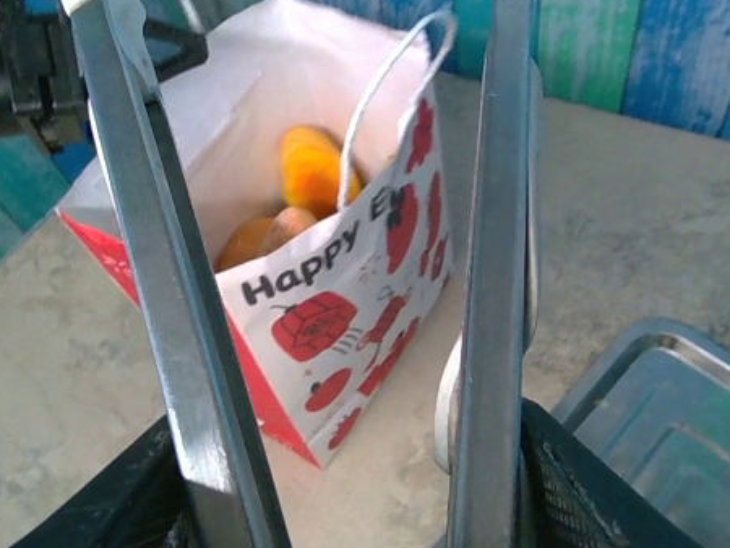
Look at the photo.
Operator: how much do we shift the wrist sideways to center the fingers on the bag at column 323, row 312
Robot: Left: 1.6 cm
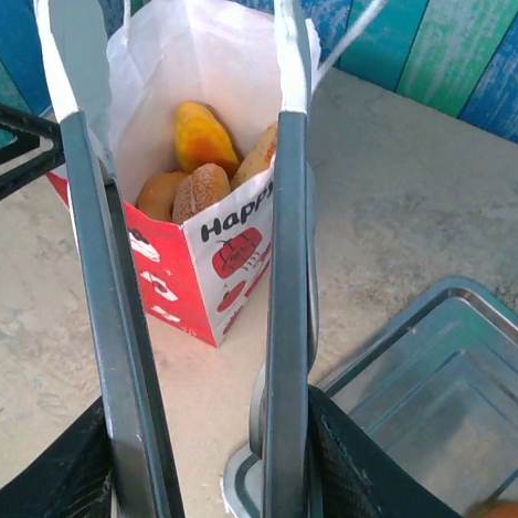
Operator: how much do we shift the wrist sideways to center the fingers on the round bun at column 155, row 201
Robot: Left: 5.6 cm
